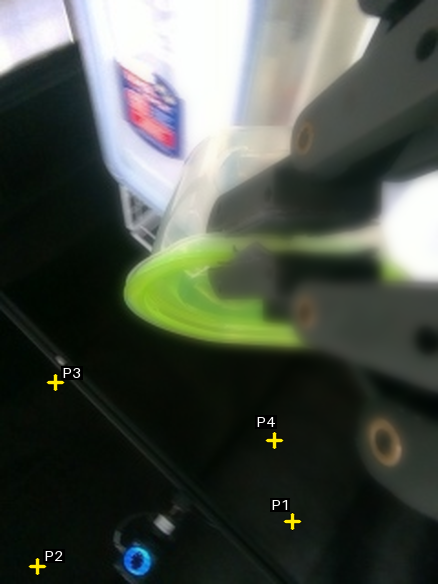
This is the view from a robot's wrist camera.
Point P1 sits 44.0in from the camera.
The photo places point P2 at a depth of 37.2in.
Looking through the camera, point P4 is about 48.1in away.
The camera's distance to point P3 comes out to 45.2in.
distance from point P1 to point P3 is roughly 30.8in
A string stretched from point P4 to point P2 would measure 27.2in.
